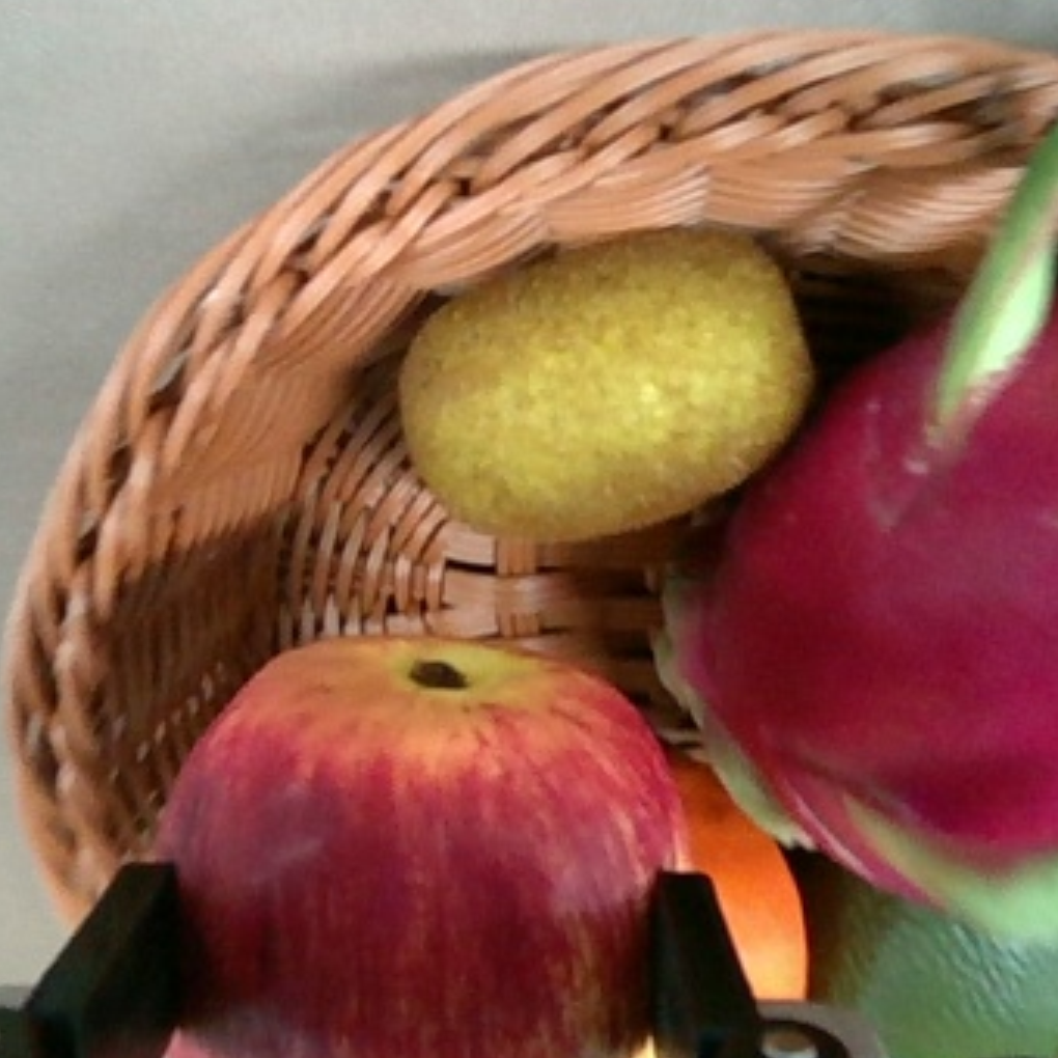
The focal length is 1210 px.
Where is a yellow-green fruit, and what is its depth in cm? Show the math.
Location: (605, 378)
Opposite edges: (408, 444), (805, 336)
Size in pixels = √((805 − 408)² + (444 − 336)²) = 411 px
Actual size ≈ 6.3 cm
Depth = focal length × actual size / size in pixels = 1210 × 6.3 / 411 = 18.5 cm
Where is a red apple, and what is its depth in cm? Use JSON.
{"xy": [418, 922], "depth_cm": 13.1}
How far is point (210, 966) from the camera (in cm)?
13.9
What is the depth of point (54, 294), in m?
0.24
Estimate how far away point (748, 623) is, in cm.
18.9
